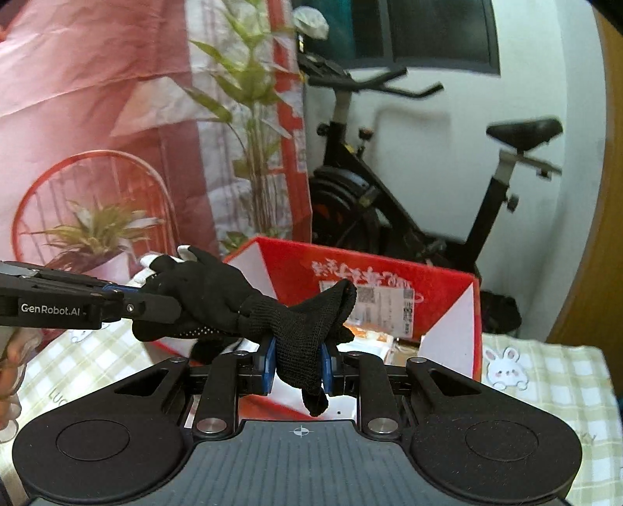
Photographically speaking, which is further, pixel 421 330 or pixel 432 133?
pixel 432 133

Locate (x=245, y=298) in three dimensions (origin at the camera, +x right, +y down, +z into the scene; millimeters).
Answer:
(-35, 18, 192)

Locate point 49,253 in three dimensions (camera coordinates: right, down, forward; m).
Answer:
(-0.529, -0.038, 0.449)

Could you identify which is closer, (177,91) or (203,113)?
(177,91)

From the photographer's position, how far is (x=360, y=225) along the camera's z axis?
1060mm

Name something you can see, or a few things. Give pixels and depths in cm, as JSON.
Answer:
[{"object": "glove", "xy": [300, 335], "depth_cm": 12.6}, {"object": "red box", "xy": [389, 280], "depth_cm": 35.1}, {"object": "plant", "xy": [94, 230], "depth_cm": 52.3}]

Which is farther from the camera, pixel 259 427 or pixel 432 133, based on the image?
pixel 432 133

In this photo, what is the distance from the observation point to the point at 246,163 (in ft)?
2.620

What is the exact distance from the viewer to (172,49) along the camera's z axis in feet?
1.624

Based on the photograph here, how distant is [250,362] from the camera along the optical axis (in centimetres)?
9.8

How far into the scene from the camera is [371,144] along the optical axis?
1.175 metres

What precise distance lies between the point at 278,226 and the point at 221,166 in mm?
304

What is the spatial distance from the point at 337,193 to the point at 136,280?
0.759m

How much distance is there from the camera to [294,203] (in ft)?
3.246

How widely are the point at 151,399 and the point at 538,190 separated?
1.229 metres

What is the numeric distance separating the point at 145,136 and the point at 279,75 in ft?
1.533

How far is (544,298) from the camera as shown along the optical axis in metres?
0.761

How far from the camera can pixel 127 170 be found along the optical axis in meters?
0.543
